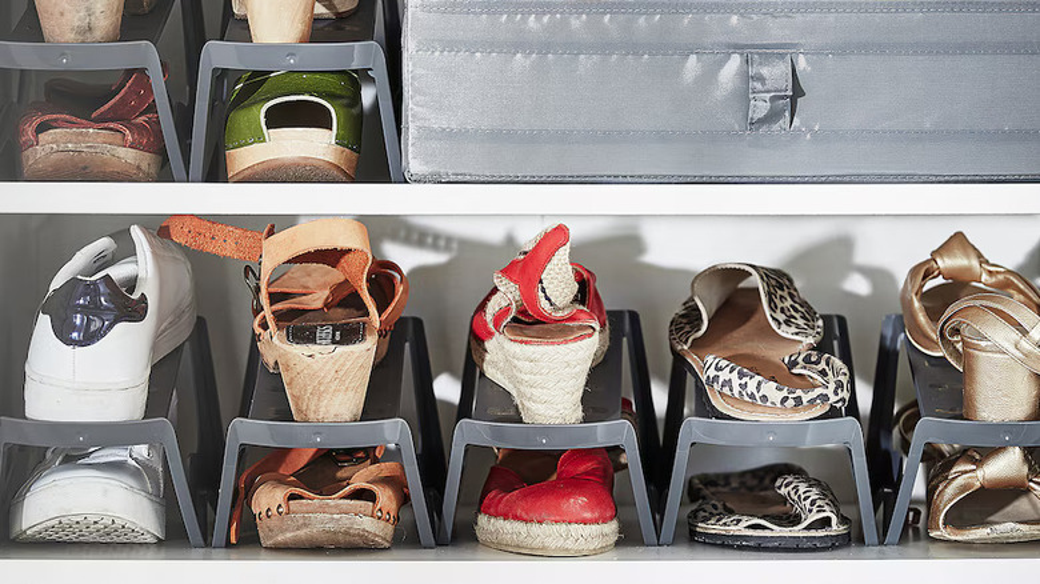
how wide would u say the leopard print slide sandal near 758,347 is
Approximately 0.103 m
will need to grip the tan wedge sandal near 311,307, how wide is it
Approximately 0.106 m
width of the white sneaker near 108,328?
Approximately 0.088 m
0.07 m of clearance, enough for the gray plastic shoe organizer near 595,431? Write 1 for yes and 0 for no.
0
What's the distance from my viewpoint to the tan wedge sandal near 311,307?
Approximately 1.218 m
